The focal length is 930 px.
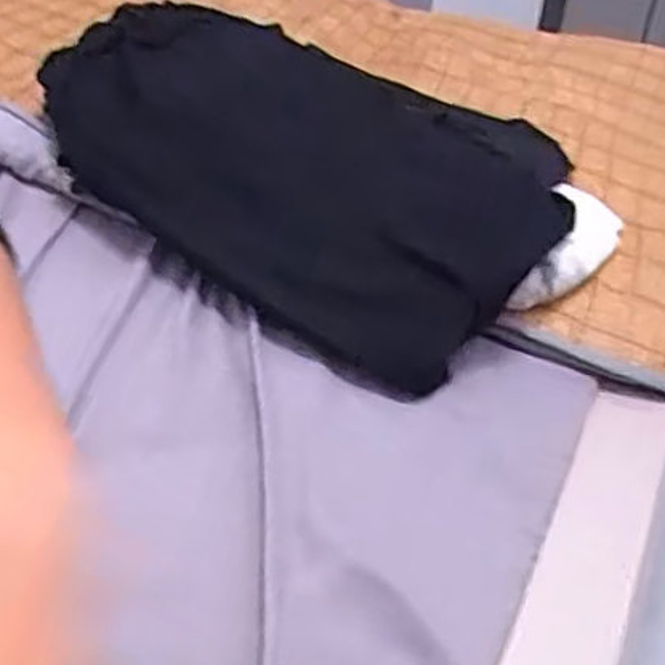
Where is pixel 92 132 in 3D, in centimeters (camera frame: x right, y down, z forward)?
(-19.2, -16.0, 74.5)

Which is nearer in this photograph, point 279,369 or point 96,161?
point 279,369

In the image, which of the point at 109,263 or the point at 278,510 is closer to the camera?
the point at 278,510

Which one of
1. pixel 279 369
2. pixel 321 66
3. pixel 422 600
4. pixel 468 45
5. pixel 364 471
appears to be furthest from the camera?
pixel 468 45

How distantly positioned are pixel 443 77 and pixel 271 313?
0.423m

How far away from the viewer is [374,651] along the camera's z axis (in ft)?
1.570

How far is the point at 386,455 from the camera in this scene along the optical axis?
0.576 metres

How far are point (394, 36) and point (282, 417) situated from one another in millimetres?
658

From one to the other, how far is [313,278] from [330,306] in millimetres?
27

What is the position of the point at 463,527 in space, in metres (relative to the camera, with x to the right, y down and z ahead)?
(0.075, 0.111, 0.532)

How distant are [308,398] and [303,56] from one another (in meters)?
0.366

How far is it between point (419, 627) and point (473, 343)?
231mm

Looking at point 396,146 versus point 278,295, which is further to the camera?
point 396,146

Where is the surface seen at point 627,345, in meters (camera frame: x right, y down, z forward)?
(0.215, 0.009, 0.671)

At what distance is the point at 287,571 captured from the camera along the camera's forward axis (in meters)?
0.511

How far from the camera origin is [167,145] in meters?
0.733

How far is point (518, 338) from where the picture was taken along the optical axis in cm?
67.1

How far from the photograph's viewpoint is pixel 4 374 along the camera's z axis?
315 mm

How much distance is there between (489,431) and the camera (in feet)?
1.971

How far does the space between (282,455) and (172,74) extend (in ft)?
1.241

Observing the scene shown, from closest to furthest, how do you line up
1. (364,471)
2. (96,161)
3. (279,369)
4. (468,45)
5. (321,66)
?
(364,471) → (279,369) → (96,161) → (321,66) → (468,45)

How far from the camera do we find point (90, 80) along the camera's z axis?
2.525 ft

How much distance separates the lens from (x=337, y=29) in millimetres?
1016
